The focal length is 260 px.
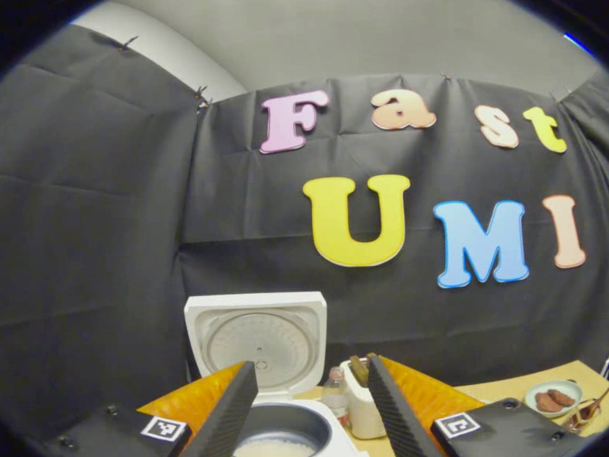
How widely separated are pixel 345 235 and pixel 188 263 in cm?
65.0

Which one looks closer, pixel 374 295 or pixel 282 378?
pixel 282 378

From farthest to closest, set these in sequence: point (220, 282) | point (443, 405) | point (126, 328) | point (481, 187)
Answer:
point (220, 282) → point (481, 187) → point (126, 328) → point (443, 405)

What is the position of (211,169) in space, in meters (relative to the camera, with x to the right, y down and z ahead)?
(-0.417, -0.306, 1.059)

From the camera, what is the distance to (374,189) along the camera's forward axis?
0.844m

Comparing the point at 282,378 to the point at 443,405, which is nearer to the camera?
the point at 443,405

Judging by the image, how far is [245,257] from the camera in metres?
0.928

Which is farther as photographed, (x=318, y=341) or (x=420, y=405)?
(x=318, y=341)

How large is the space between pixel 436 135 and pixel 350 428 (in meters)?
1.127

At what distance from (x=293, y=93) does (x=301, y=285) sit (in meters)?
1.010

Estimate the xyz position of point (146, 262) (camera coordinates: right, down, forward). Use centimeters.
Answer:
(-58.5, 12.7, 79.5)

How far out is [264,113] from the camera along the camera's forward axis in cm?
108.5

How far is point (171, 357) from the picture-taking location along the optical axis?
2.529ft

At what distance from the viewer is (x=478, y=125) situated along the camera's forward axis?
0.783 m

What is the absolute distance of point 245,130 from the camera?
107.8 cm

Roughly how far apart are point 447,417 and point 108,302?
0.892 metres

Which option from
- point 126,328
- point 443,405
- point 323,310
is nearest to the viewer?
point 443,405

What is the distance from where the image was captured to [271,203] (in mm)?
952

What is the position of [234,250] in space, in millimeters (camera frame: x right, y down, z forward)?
(-271, 93, 941)

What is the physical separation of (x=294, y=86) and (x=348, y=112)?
1.231 feet

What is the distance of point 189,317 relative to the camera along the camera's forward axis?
15.61 inches

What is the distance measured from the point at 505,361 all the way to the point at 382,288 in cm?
63.3

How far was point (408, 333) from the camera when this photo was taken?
29.23 inches
